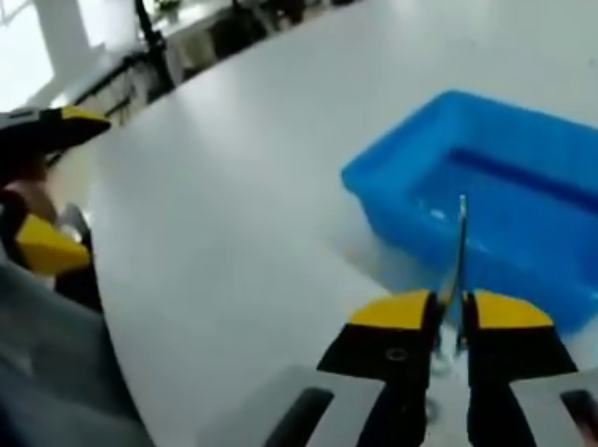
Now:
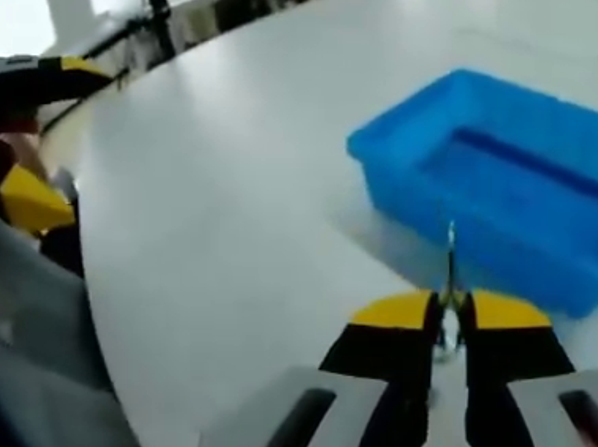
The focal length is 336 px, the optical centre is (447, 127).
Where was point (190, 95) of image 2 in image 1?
[190, 130]
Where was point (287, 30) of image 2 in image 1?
[281, 57]
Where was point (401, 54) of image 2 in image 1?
[393, 74]
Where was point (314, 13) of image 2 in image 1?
[307, 36]
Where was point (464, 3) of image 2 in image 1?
[454, 15]
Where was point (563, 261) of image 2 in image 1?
[549, 281]
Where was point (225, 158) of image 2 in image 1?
[229, 192]
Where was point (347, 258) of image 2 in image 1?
[350, 283]
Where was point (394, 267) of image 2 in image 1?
[395, 290]
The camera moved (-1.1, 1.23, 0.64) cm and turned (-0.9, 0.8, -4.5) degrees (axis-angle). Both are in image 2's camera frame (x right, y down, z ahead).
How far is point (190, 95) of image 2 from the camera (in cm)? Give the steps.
Match in image 1: (190, 130)
Lens distortion: too large to triangulate
Depth by eye ≈ 36.2 cm
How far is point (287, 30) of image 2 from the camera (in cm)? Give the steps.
Match in image 1: (281, 57)
Lens distortion: too large to triangulate
Depth by eye ≈ 55.4 cm
